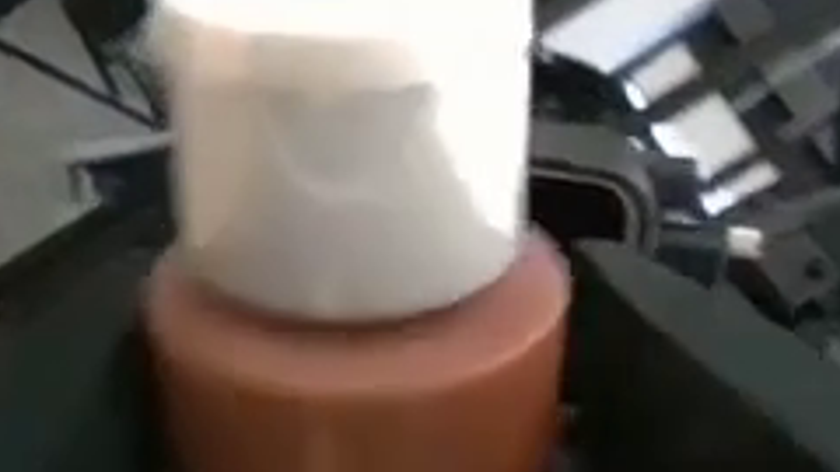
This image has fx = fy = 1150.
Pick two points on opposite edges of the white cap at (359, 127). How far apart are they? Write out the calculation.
Physical size ≈ 2.7 cm
Opposite edges: (176, 127), (526, 127)
Size in the image = 526 - 176 = 350 px
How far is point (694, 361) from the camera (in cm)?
8.0
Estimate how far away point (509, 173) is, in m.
0.09
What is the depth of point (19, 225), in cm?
283.0
